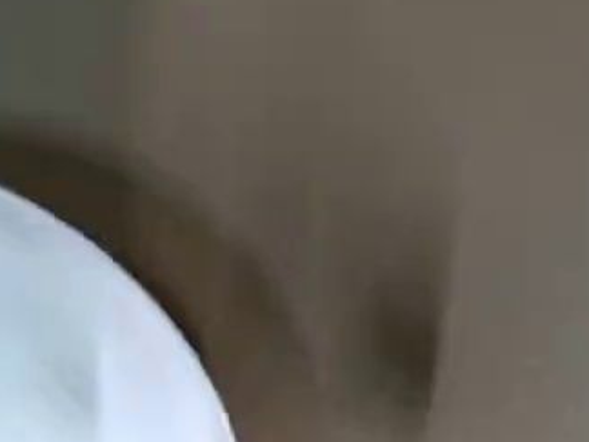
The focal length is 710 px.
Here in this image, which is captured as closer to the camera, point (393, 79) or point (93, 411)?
point (393, 79)

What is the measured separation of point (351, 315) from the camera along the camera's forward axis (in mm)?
184

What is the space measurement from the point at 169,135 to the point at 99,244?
0.034 meters

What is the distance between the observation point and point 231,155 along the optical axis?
181 millimetres

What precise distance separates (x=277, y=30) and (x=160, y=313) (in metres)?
0.077

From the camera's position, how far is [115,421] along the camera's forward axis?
7.71 inches

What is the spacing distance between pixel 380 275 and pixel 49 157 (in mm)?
89

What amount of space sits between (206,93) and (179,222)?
0.033m

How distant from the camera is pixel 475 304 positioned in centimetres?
18.0

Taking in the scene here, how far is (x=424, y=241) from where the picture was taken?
17.9 cm

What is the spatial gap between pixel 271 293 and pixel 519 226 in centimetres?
6.6

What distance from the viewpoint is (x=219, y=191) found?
0.183 meters

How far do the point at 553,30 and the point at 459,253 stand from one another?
59 mm

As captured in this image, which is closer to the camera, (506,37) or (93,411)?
(506,37)

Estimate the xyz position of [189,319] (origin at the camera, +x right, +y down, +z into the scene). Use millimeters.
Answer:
(-27, 26, 190)

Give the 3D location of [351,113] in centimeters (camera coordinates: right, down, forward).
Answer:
(1.4, -2.6, 17.6)

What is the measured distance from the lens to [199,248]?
0.611 ft

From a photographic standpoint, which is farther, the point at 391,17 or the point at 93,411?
the point at 93,411

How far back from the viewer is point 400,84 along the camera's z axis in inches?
6.83

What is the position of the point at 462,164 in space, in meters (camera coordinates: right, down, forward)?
(0.042, -0.014, 0.175)

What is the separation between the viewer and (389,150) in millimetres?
176
